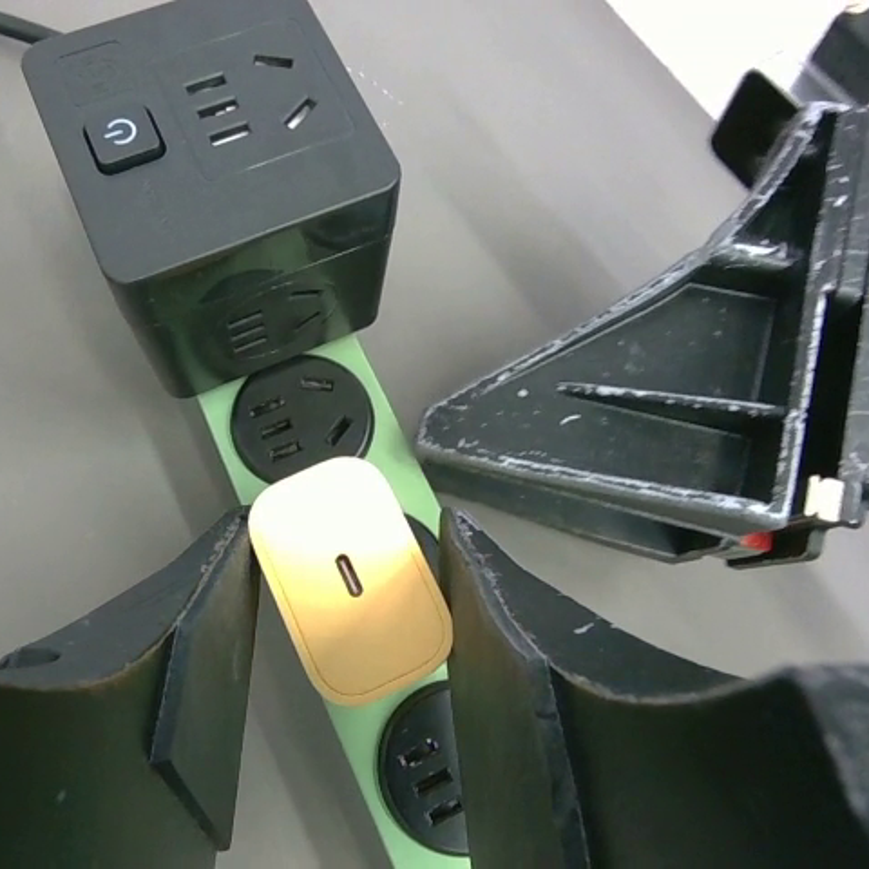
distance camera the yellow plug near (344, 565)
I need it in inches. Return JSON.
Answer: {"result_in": 5.0}
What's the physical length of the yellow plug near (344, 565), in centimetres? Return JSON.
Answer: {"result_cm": 4.1}
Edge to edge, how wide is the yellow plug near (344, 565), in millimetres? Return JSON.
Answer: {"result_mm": 27}
